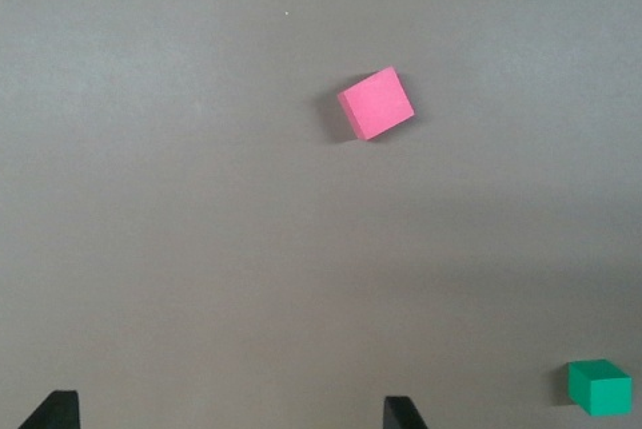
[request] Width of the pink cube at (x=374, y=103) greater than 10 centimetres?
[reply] Nope
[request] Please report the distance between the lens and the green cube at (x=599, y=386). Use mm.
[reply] Approximately 633 millimetres
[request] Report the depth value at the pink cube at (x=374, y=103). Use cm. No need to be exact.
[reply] Approximately 57 centimetres
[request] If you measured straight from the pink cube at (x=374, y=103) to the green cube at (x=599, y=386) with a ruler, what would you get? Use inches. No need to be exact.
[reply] Approximately 18 inches
